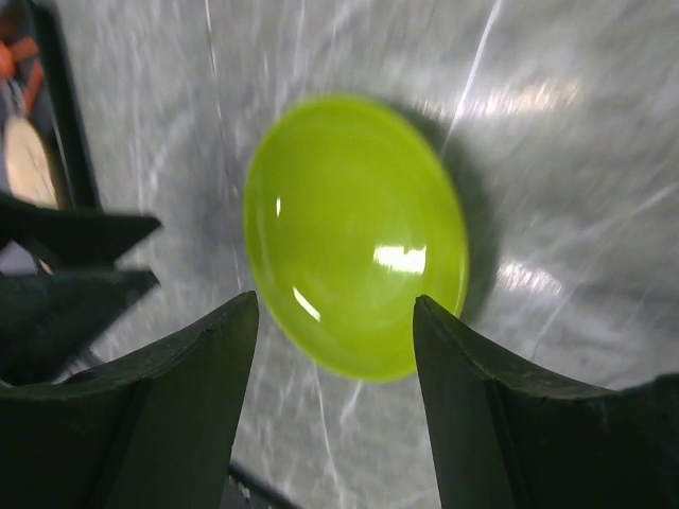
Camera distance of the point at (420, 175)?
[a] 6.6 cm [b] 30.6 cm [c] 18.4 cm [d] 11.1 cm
[c] 18.4 cm
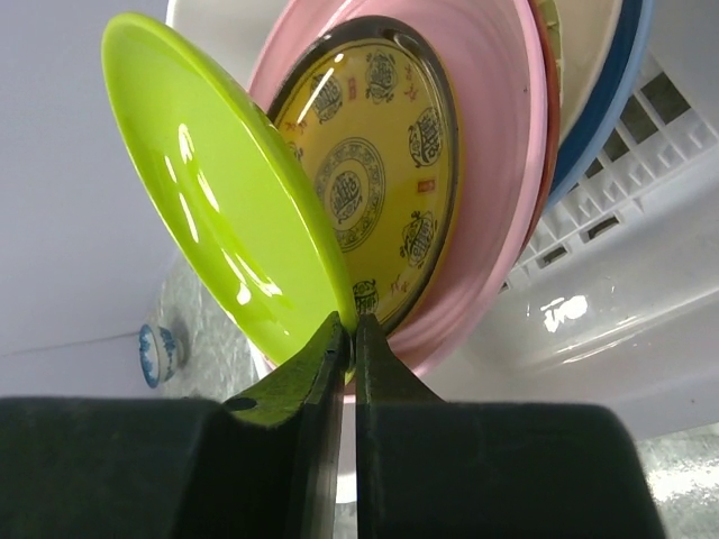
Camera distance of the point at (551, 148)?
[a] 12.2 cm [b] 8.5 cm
[a] 12.2 cm
